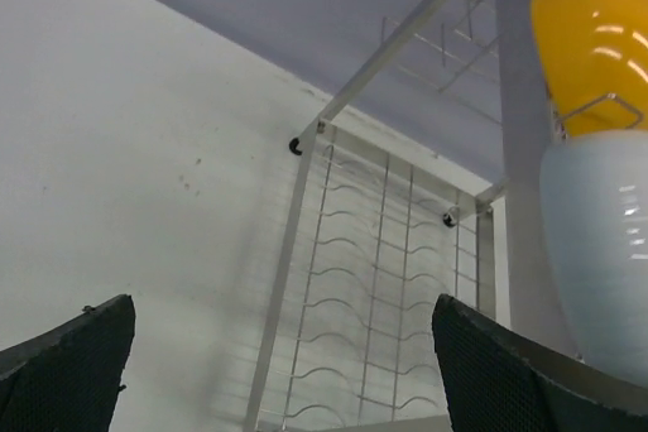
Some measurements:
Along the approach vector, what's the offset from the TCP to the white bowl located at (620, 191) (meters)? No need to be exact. roughly 0.05 m
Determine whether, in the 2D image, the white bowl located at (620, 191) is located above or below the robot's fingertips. above
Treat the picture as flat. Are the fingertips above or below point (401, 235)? below
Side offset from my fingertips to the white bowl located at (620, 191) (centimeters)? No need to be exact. 12 cm right
